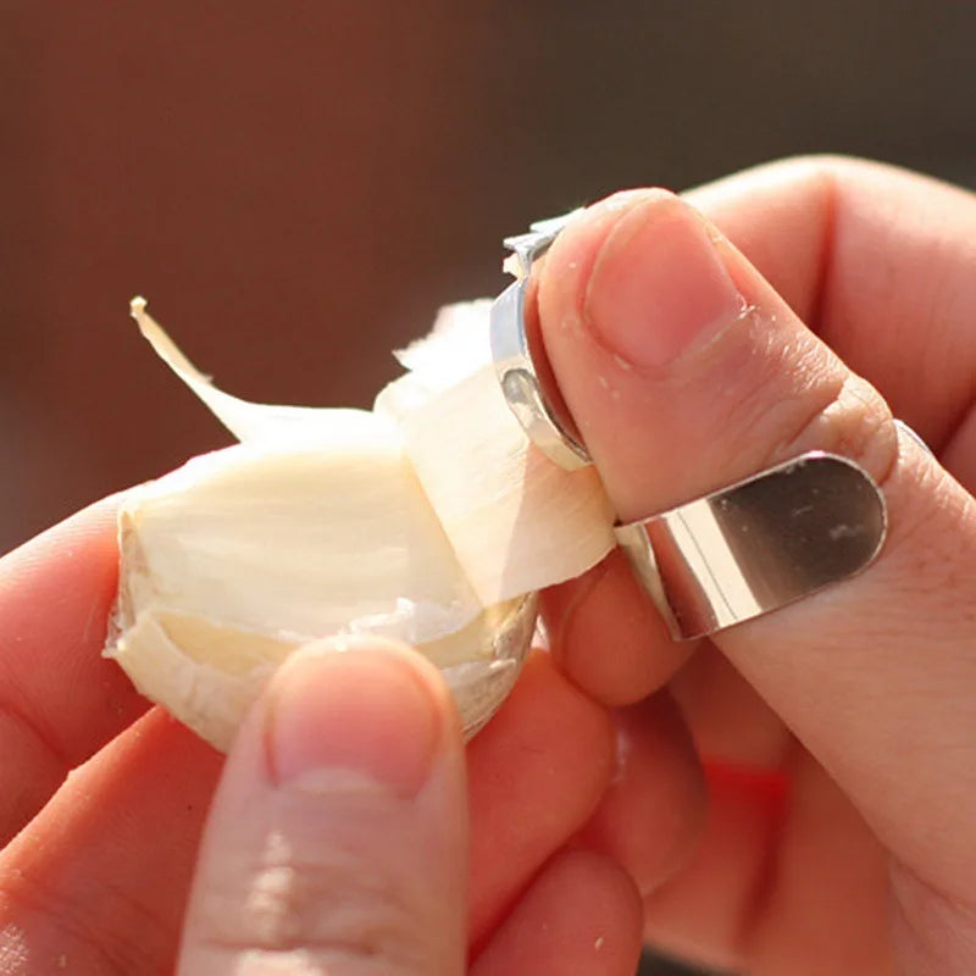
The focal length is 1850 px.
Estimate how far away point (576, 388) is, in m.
0.142
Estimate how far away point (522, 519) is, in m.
0.149
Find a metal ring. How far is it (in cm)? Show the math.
Position in the image: (717, 526)
Opposite edges: (491, 332), (827, 584)
Size in pixels = sqrt((827 - 491)^2 + (584 - 332)^2) = 420 px
Actual size: about 3.2 cm
Distance = focal length * actual size / size in pixels = 1850 * 3.2 / 420 = 14.1 cm
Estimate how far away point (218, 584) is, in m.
0.143
